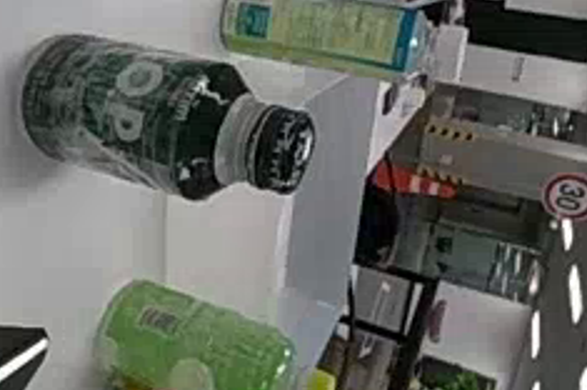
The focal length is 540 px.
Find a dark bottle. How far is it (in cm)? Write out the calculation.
Location: (146, 113)
Edge pixels: (25, 76), (308, 161)
Size in the image = √((308 − 25)² + (161 − 76)²) = 295 px
Actual size ≈ 13.4 cm
Distance = focal length × actual size ÷ size in the image = 540 × 13.4 ÷ 295 = 24.5 cm
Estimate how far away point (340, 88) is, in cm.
60.3
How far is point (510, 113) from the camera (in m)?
9.17
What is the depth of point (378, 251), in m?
1.91
